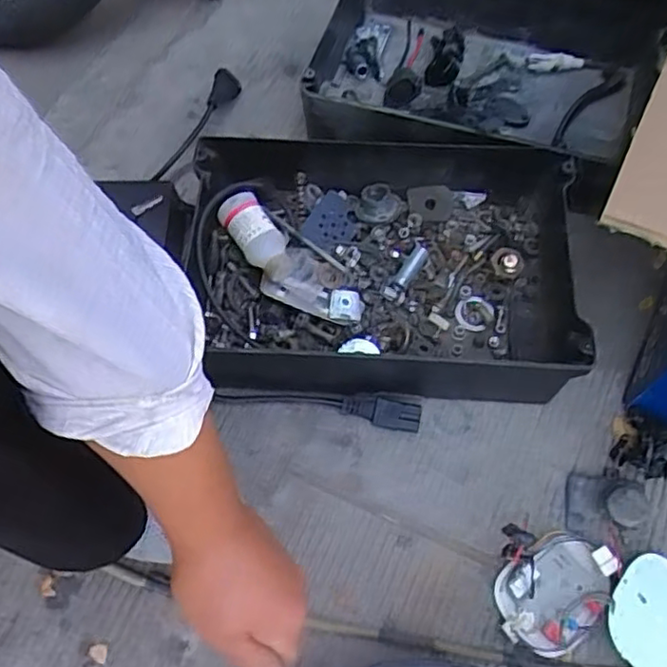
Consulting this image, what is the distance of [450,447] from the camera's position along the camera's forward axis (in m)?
0.556

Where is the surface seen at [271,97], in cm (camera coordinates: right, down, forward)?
(-7.1, -27.1, 75.5)

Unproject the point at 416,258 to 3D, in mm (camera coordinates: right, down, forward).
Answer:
(76, -68, 603)

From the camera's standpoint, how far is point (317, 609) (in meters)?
0.497

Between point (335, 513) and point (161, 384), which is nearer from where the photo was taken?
point (161, 384)

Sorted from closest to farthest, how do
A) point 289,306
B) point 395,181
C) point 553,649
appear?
point 553,649 < point 289,306 < point 395,181

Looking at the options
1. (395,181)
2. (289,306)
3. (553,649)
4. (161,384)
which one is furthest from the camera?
(395,181)

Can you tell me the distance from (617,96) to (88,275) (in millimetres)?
674

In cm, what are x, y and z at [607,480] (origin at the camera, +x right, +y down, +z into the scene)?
(22.4, 12.0, 53.7)

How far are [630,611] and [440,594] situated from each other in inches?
5.28

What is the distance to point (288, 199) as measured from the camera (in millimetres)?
647

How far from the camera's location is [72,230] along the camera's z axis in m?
0.254

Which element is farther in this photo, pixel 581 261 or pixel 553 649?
pixel 581 261

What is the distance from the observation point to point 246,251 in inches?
22.38

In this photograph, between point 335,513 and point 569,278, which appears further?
point 569,278

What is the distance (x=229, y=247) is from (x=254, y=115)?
0.241 meters

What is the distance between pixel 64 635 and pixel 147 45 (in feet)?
2.127

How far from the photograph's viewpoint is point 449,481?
542mm

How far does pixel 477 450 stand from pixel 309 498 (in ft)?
0.482

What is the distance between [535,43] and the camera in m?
0.774

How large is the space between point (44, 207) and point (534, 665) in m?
0.447

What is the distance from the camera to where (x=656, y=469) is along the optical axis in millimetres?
526

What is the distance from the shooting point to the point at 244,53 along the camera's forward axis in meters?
0.739
